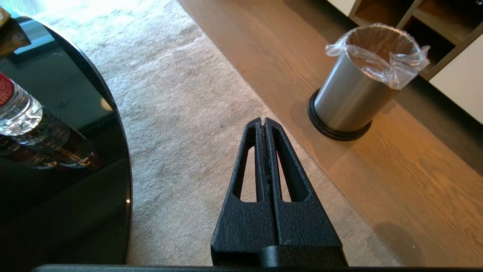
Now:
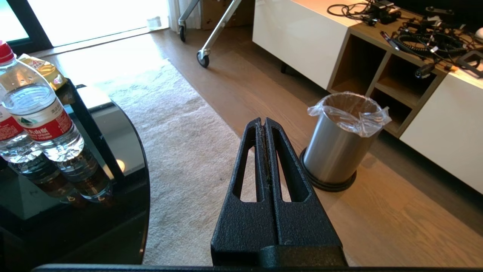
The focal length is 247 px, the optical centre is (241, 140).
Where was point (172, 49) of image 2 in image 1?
out of view
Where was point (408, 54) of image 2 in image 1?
out of view
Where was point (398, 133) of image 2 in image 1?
[429, 75]
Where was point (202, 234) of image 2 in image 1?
[203, 186]
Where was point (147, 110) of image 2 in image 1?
[135, 43]
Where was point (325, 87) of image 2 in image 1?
[347, 12]
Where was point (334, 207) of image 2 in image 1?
[343, 158]
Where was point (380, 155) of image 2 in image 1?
[401, 98]
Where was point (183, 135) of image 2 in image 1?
[178, 74]
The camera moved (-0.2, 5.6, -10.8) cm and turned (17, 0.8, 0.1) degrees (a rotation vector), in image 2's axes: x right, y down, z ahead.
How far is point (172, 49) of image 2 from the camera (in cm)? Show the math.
In image 1: out of view, so can't triangulate
Depth by eye ≈ 162.7 cm
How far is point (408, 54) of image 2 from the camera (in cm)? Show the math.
In image 1: out of view, so can't triangulate
Depth by eye ≈ 80.3 cm
